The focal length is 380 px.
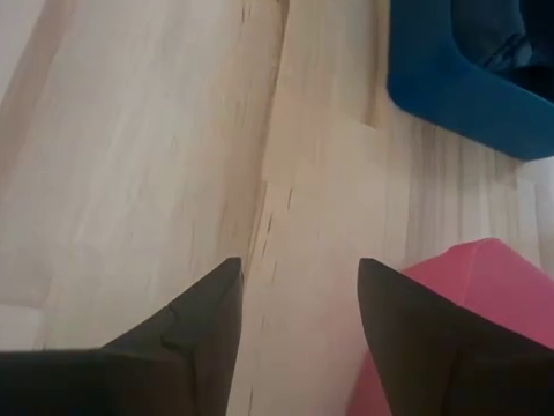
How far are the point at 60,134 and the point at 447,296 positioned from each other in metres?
0.21

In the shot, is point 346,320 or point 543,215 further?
point 543,215

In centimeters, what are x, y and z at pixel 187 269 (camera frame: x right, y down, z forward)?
(-4.7, 3.3, 19.6)

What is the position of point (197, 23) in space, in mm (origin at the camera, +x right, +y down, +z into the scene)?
(-50, -117, 237)

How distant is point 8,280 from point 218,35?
0.601 feet

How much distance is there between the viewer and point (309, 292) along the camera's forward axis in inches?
8.72

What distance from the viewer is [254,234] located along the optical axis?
0.22 m

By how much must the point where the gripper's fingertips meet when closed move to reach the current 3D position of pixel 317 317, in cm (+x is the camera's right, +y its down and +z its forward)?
(1.6, 4.5, 11.1)

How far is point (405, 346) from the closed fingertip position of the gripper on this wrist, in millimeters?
37

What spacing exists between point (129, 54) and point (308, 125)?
0.12 metres

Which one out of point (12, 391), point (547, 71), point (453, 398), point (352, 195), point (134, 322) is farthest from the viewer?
point (547, 71)

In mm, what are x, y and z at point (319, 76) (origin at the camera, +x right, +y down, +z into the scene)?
(30, -93, 266)

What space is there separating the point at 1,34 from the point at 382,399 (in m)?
0.28

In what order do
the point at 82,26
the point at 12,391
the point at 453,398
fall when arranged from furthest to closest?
the point at 82,26 → the point at 453,398 → the point at 12,391

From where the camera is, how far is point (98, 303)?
0.17 meters

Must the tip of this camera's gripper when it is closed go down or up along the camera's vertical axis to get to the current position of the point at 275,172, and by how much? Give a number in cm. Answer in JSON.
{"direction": "up", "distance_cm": 4.1}

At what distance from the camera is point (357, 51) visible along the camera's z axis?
0.29m

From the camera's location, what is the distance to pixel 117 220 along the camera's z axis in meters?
0.19

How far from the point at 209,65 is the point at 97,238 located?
0.12m

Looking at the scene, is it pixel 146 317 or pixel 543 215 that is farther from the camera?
pixel 543 215

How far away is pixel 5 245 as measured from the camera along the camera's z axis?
0.17 meters

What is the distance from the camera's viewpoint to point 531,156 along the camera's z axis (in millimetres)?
328

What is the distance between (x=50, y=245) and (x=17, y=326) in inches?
1.47

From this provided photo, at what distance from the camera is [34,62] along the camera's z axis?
7.51 inches

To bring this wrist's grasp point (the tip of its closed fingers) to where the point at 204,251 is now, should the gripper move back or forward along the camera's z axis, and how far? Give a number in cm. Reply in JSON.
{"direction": "forward", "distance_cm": 9.3}

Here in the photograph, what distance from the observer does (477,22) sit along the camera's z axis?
0.24m

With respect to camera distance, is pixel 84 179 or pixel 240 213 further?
pixel 240 213
